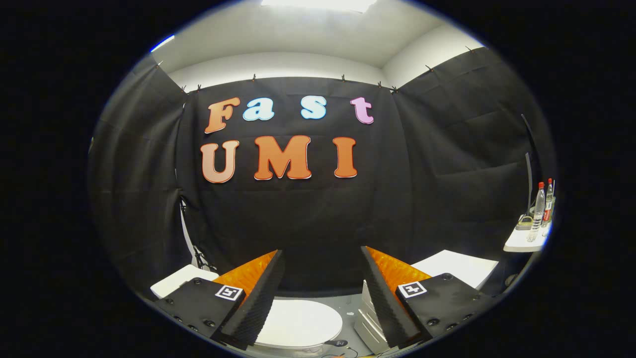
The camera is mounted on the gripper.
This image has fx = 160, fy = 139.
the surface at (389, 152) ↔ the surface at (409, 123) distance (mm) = 382
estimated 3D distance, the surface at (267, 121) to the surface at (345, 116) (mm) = 591
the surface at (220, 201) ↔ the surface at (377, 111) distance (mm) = 1492
